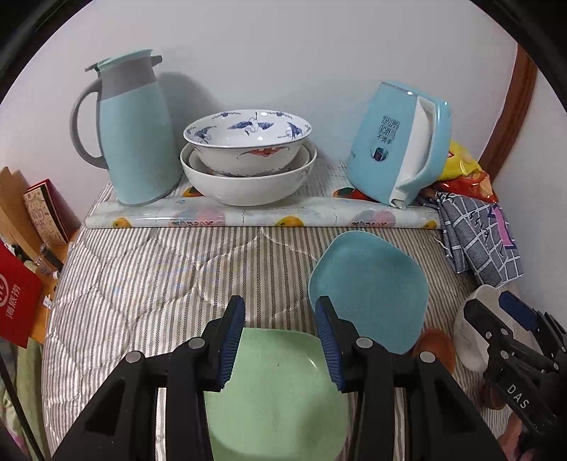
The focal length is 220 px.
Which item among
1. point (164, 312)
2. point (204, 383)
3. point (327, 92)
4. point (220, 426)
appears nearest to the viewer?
point (204, 383)

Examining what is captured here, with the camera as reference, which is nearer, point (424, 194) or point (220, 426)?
point (220, 426)

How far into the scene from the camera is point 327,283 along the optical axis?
243 millimetres

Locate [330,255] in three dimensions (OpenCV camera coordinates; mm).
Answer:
(60, 11, 254)

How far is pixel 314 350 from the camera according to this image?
0.600 ft

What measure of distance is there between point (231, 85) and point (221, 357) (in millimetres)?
395

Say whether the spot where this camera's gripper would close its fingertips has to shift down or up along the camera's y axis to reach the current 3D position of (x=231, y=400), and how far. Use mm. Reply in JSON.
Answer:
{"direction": "down", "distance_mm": 108}

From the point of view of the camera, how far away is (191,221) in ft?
0.890

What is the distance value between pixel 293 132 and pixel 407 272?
26.5cm

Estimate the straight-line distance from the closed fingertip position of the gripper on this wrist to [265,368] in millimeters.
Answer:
99

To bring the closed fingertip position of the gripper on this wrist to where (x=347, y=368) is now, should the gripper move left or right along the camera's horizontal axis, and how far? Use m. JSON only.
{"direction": "right", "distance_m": 0.025}

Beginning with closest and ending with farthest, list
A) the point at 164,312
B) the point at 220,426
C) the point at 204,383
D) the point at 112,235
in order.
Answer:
the point at 204,383 < the point at 220,426 < the point at 164,312 < the point at 112,235

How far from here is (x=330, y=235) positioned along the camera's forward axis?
29.6cm

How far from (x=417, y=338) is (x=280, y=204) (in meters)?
0.246

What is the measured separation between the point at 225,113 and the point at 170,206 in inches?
7.35

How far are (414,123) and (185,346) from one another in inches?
13.68

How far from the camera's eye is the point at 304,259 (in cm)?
27.0

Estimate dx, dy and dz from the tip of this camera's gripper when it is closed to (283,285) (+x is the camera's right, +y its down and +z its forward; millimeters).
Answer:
(4, 11, 116)

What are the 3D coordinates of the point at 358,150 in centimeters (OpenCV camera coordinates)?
(13.2, -16.1, 32.4)

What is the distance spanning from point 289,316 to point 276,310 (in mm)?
15

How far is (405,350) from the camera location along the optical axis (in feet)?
0.586

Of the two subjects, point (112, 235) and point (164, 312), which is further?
point (112, 235)

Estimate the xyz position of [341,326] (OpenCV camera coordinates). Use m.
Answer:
(0.027, 0.035, 0.088)

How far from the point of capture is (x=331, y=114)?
355 millimetres

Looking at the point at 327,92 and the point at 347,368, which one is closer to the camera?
the point at 347,368

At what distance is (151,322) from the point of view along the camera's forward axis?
203mm

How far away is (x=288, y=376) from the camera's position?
0.181 meters
